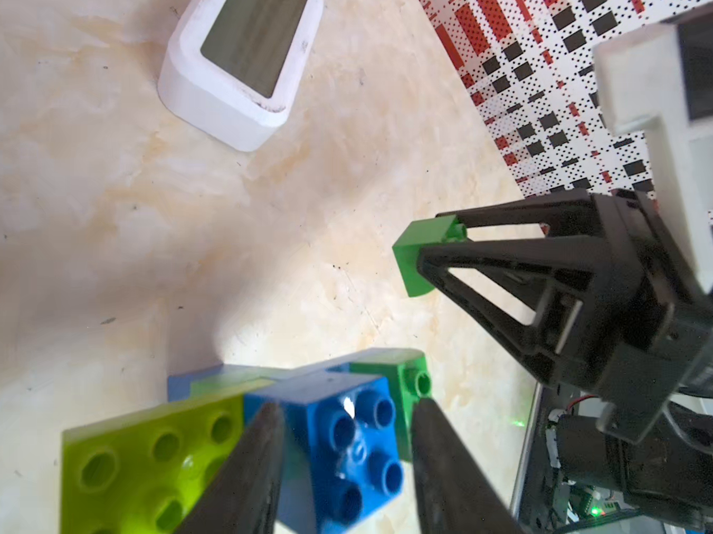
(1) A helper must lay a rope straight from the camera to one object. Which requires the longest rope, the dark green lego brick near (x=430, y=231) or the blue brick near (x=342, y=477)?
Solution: The dark green lego brick
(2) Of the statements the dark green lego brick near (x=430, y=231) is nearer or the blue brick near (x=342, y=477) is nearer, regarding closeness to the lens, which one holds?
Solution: The blue brick is nearer
